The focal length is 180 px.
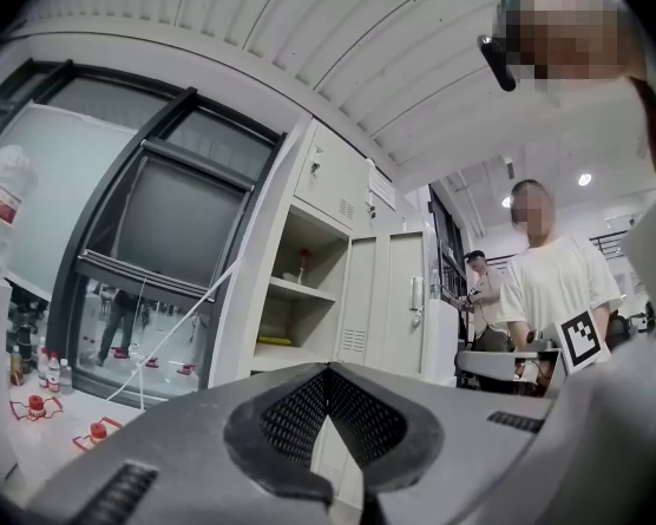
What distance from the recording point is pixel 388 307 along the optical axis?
0.49m

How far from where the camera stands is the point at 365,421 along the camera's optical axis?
0.222 feet

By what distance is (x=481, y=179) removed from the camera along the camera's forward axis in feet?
12.19

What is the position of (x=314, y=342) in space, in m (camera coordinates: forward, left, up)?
(0.626, 0.050, -0.300)

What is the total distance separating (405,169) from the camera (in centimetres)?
182.9

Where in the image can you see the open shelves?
[295, 282]

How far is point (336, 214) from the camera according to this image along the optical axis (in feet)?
2.02

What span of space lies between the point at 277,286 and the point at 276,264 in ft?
1.17

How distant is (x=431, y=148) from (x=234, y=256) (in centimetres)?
213.3

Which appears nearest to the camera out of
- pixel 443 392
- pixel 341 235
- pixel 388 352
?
pixel 443 392

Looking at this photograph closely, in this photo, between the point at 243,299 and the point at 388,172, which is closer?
the point at 243,299

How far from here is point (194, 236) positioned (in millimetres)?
985

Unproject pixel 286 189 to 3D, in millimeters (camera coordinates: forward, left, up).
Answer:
(508, 125, 220)

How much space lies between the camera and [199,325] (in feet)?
2.97

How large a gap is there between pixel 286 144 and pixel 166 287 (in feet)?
4.13

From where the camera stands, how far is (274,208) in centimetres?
52.3

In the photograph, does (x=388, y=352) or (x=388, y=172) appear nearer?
(x=388, y=352)

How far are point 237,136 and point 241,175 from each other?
59.4cm
